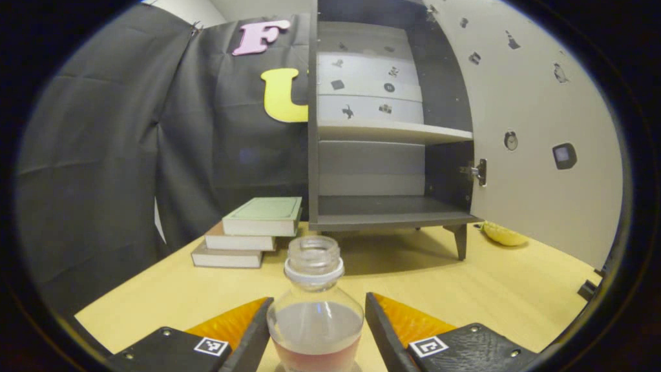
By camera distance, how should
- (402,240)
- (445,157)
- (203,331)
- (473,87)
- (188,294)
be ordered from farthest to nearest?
(402,240) > (445,157) > (473,87) > (188,294) > (203,331)

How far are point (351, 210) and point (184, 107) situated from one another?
908mm

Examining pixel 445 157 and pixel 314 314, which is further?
pixel 445 157

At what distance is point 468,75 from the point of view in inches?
13.35

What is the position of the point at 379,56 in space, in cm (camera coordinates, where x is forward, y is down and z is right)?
(62.8, -56.6, 19.4)

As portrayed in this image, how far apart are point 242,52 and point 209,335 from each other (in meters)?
1.197

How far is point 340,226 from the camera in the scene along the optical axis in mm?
368

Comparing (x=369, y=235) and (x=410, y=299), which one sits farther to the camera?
(x=369, y=235)

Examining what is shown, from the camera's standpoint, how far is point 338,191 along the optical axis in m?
0.647

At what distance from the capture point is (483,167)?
343 mm

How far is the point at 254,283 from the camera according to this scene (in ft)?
1.177

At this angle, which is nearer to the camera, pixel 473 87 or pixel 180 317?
pixel 180 317

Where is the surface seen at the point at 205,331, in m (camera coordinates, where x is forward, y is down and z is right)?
(0.071, 0.092, -0.070)

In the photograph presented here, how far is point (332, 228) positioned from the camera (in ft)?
1.211

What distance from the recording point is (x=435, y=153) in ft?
1.885

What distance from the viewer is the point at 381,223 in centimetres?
36.8

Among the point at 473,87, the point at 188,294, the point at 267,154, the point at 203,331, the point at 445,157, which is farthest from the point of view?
the point at 267,154

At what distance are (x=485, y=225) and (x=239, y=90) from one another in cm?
114.8

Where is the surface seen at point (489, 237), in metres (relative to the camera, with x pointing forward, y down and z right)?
(0.534, 0.190, 0.553)

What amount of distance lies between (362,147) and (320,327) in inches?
23.57

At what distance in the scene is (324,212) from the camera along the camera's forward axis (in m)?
0.442

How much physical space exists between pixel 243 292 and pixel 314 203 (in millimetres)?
245

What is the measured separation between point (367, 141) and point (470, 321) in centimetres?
59.9
